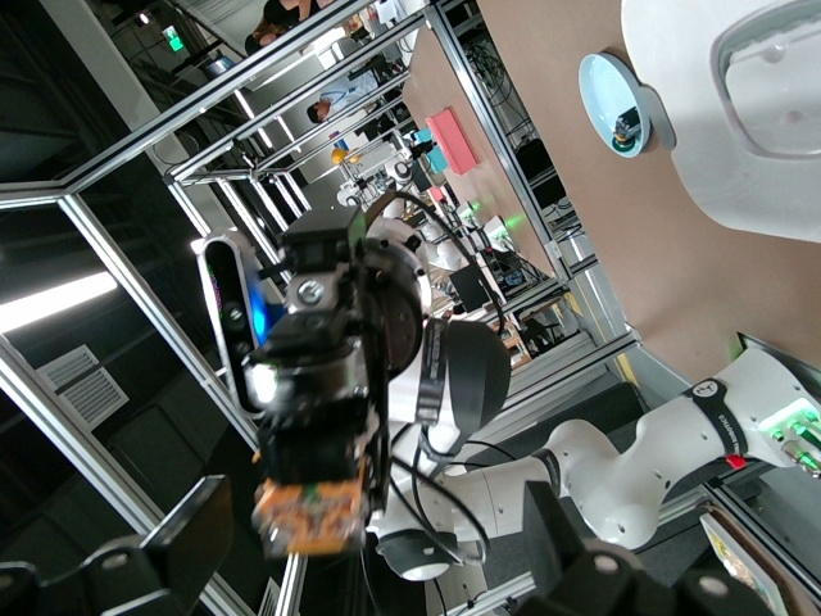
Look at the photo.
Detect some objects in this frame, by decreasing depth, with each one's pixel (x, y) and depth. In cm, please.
1. red box: [447, 131], 248.1 cm
2. light blue bowl: [608, 87], 81.1 cm

